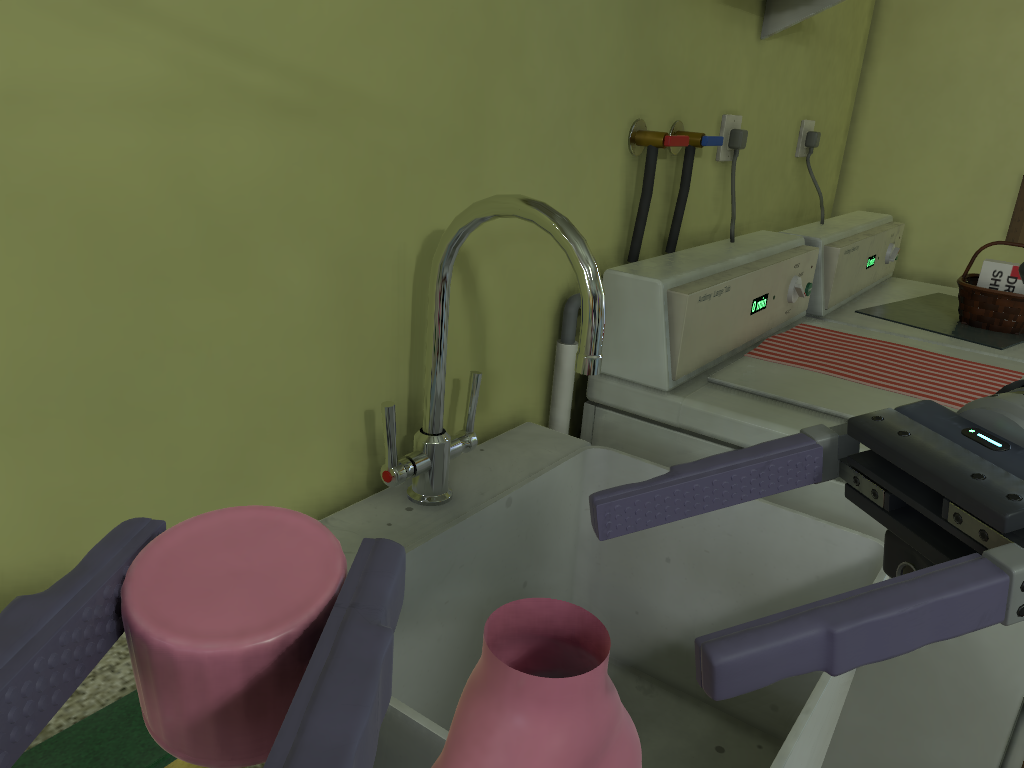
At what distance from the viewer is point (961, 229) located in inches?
83.31

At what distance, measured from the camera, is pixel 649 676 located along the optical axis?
45.24 inches

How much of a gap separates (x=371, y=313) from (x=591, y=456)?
1.316 ft

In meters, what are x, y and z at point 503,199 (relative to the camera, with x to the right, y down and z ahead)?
(-0.008, -0.178, 0.789)

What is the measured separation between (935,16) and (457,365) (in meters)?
1.759

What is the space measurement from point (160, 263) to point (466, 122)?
40.3 cm

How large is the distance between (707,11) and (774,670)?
1.329 metres

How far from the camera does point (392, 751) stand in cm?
65.0

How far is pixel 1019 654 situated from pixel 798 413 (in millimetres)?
388

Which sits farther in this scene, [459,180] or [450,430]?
[450,430]

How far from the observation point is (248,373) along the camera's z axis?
764 millimetres

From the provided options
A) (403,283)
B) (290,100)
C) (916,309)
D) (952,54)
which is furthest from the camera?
(952,54)

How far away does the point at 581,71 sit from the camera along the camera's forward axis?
108.7cm

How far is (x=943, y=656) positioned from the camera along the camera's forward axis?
1036 mm

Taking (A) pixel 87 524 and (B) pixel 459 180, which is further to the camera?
(B) pixel 459 180

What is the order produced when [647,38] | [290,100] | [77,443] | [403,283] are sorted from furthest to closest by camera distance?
1. [647,38]
2. [403,283]
3. [290,100]
4. [77,443]

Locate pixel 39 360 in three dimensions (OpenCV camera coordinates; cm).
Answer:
(-34.9, -1.7, 60.3)

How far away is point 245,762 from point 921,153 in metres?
2.352

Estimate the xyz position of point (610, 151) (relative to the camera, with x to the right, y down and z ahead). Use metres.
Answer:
(0.145, -0.343, 1.204)

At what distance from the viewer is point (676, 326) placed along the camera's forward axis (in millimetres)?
1161

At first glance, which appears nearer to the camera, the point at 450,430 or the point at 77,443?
the point at 77,443

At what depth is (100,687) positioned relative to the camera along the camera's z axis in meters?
0.570

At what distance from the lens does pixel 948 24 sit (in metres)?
2.029
